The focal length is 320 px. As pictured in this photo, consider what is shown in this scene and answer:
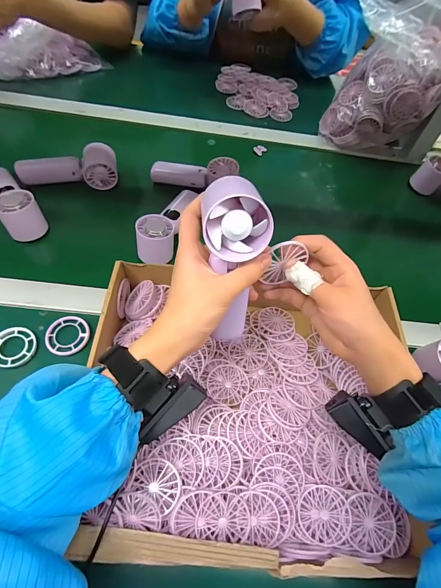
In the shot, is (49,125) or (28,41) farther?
(49,125)

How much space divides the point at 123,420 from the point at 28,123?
89.5 centimetres

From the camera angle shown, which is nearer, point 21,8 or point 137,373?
point 137,373

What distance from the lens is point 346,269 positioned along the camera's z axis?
294 millimetres

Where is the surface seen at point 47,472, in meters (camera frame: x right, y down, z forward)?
(-0.117, 0.122, 0.216)

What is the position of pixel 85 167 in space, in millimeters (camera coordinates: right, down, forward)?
(-223, -207, 555)

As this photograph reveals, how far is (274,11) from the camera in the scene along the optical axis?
0.657m

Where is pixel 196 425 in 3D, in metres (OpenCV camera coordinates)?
(-0.026, 0.146, 0.347)

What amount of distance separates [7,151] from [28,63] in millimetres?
270

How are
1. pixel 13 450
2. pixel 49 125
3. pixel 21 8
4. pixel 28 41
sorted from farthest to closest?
pixel 49 125
pixel 28 41
pixel 21 8
pixel 13 450

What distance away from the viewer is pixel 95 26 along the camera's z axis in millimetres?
734

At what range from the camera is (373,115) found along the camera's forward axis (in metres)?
0.626

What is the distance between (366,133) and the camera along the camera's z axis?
659 millimetres

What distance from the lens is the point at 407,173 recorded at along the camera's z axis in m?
0.714

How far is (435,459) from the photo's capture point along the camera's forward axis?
0.784 feet

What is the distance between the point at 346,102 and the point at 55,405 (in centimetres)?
73.7

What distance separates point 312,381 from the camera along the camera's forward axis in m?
0.387

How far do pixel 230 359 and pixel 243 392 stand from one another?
0.146 feet

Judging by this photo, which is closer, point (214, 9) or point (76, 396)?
point (76, 396)

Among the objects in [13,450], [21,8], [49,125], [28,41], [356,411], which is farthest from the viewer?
[49,125]

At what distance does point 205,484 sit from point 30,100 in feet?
2.535

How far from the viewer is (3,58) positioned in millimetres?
706

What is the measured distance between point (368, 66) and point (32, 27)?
2.295 ft
